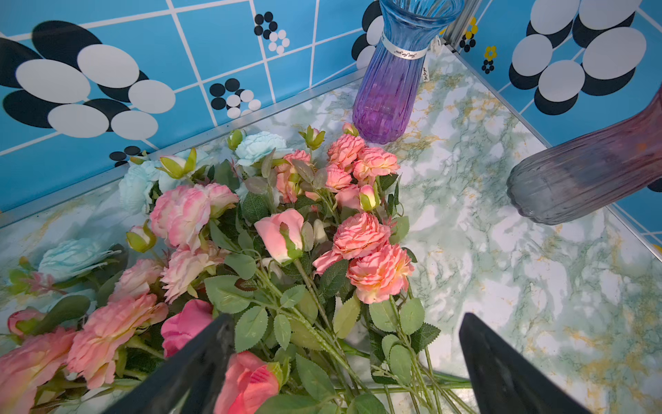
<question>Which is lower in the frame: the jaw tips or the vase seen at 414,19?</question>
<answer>The jaw tips are lower in the frame.</answer>
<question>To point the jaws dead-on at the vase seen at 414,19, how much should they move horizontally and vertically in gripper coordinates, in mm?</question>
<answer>Move 76 mm to the right and 132 mm up.</answer>
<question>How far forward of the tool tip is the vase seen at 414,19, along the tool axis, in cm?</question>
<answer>The vase seen at 414,19: 23.3 cm.</answer>
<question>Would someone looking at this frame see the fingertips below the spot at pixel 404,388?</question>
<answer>No.</answer>
